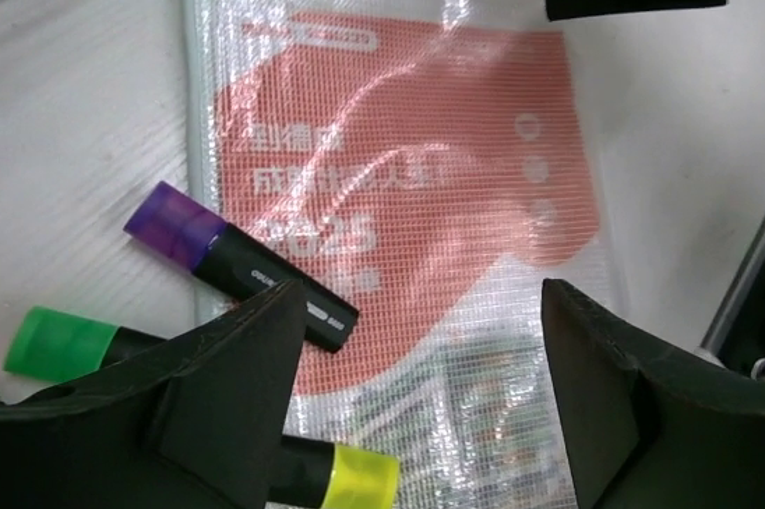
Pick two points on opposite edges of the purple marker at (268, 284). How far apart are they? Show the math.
Real size: about 10.3 cm
Edges: (141, 205), (348, 335)
Size in the image = sqrt((348 - 141)^2 + (335 - 205)^2) = 244 px
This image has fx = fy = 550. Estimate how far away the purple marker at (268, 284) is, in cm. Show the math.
Depth = focal length * real size / size in the image = 550 * 10.3 / 244 = 23.2 cm
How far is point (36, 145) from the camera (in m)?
0.23
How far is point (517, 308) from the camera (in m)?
0.30
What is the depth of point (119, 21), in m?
0.25
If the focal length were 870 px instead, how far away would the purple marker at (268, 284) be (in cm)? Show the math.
Depth = focal length * real size / size in the image = 870 * 10.3 / 244 = 36.7 cm
